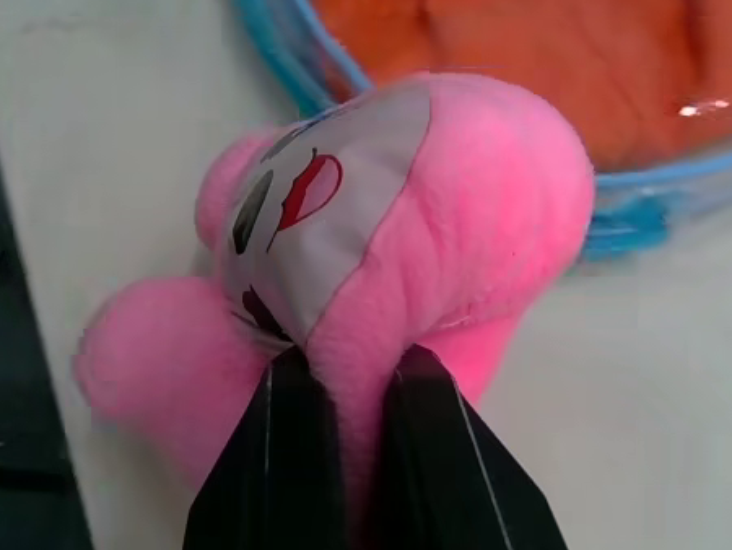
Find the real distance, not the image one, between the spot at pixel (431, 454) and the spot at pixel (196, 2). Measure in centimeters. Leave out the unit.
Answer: 22.5
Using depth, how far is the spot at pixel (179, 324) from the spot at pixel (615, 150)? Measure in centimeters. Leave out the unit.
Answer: 13.5
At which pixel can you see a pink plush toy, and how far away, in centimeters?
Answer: (376, 254), 7.8 centimetres
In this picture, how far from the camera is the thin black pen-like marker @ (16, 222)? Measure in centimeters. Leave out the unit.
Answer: not in frame
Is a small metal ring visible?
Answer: no
